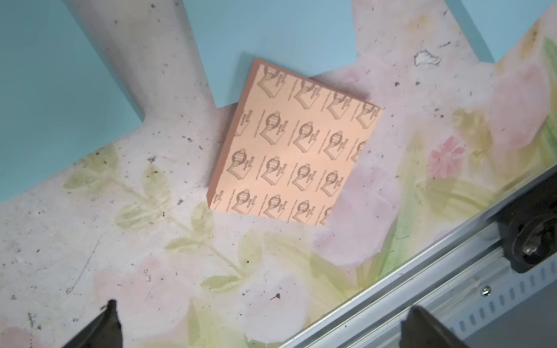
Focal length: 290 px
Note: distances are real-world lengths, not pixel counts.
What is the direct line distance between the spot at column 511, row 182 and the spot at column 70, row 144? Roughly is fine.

~30 cm

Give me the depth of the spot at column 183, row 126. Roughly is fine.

Depth: 15 cm.

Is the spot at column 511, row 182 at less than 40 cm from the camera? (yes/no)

Yes

